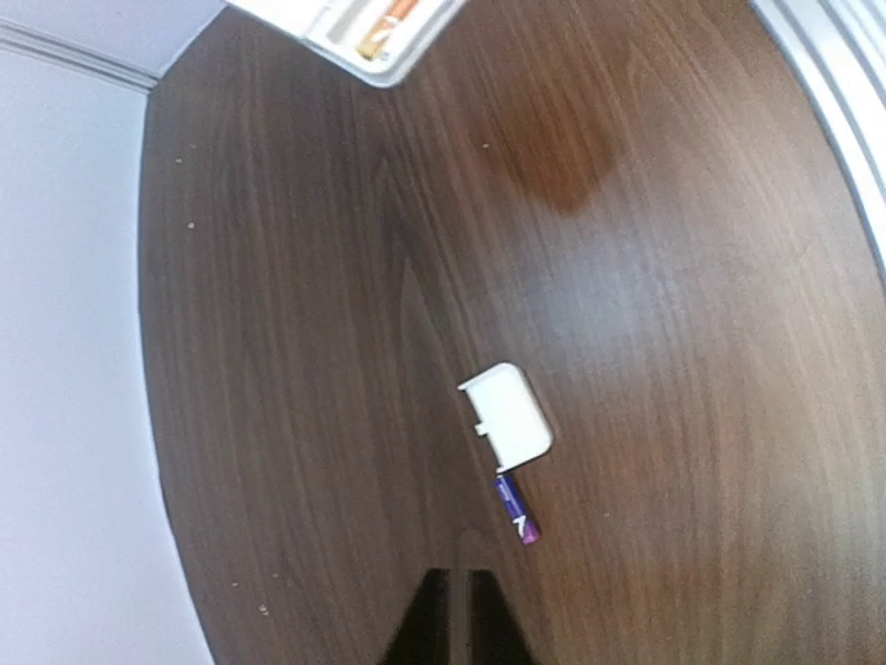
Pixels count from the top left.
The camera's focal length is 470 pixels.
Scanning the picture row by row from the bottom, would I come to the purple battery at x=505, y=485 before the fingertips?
No

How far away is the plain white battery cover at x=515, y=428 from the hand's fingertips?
Approx. 17.2cm

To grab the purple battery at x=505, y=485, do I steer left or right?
Right

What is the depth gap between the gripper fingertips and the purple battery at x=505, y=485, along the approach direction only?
Approx. 14.7cm

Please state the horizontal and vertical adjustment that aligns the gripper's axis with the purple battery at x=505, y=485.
2.8cm to the right, 9.9cm down

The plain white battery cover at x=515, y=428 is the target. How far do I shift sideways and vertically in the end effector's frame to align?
3.2cm to the right, 6.4cm down

